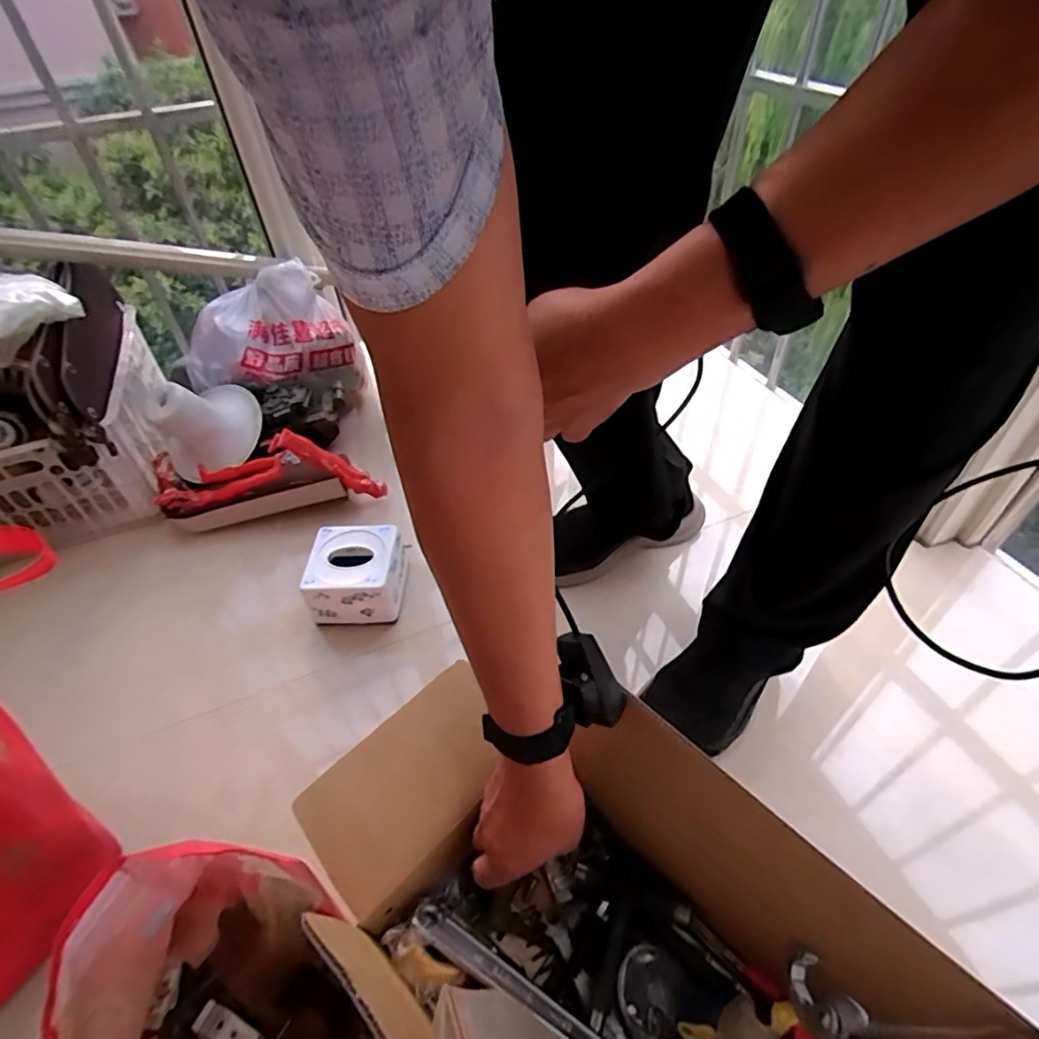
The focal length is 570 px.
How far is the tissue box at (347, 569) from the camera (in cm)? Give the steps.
Endpoints: (301, 577), (406, 577)
True size ~ 13.6 cm
Size in the image = 406 - 301 = 105 px
Distance from the camera = focal length * true size / size in the image = 570 * 13.6 / 105 = 73.8 cm
